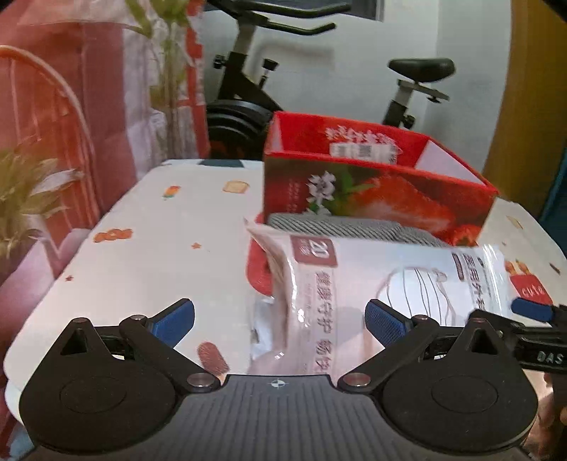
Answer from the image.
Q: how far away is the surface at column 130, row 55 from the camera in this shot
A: 33.2 cm
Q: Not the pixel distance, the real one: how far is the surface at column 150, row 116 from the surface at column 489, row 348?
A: 60.5 cm
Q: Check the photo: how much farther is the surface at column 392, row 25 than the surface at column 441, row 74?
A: 18.0 cm
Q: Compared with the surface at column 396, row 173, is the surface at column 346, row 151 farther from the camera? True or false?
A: true
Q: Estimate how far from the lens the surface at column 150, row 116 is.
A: 46.7 cm
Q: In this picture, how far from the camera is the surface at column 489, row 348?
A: 6.6 cm
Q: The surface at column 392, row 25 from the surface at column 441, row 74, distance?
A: 43.6 cm
